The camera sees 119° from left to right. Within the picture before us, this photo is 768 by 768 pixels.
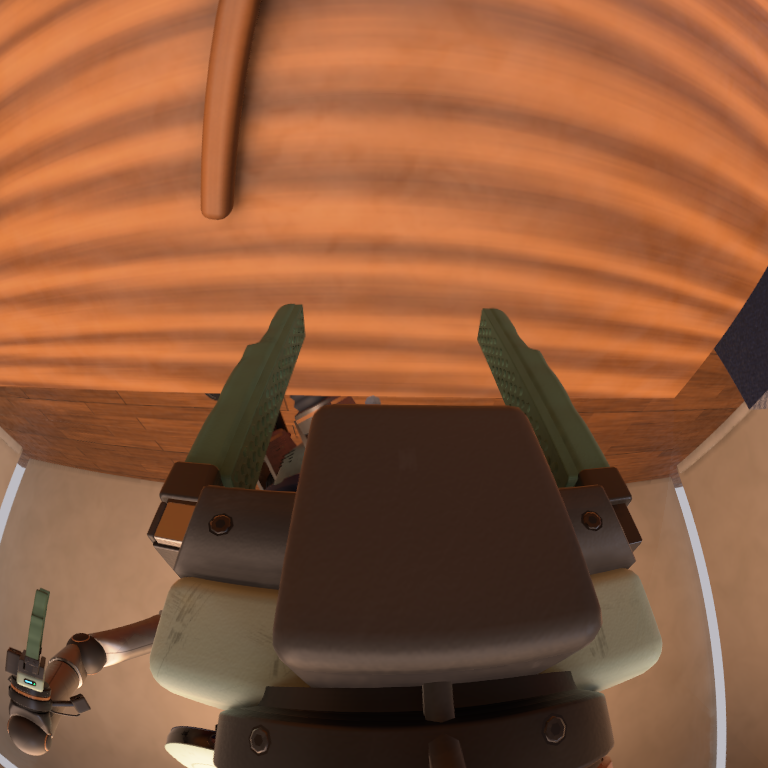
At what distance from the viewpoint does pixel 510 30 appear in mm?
135

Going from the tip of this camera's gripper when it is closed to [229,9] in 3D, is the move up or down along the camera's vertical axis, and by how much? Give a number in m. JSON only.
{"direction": "up", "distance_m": 0.166}

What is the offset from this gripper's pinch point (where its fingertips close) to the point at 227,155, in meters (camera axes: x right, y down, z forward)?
(-0.099, -0.111, 0.016)

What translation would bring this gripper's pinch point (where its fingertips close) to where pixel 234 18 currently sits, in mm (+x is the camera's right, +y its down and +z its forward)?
(-82, -162, -53)

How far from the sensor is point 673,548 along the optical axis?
2.255 m

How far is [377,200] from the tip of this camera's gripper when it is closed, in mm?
116

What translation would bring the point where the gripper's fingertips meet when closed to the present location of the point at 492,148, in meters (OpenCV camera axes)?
(0.066, -0.123, 0.032)

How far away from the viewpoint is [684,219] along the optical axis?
0.216 metres

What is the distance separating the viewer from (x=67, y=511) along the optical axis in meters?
2.299

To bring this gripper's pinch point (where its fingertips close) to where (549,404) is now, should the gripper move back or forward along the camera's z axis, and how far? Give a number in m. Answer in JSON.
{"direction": "back", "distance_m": 0.063}

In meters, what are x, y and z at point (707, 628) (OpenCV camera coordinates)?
(2.701, 2.041, 1.740)

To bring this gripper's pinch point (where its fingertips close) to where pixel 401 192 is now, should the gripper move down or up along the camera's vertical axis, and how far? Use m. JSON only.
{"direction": "up", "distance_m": 0.100}

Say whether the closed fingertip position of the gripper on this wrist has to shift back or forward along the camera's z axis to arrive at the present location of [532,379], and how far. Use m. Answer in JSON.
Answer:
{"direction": "back", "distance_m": 0.052}

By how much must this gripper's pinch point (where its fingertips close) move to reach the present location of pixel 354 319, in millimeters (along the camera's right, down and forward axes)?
(-29, -27, 149)

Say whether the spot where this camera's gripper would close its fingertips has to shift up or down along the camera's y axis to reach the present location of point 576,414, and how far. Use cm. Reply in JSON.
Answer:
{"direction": "down", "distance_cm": 3.8}

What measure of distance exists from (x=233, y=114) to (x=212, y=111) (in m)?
0.013

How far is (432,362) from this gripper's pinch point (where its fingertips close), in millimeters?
197

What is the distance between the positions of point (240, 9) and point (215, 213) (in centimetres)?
13.4

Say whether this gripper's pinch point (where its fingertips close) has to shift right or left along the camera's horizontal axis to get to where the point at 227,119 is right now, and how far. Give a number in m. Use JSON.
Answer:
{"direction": "left", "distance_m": 0.094}
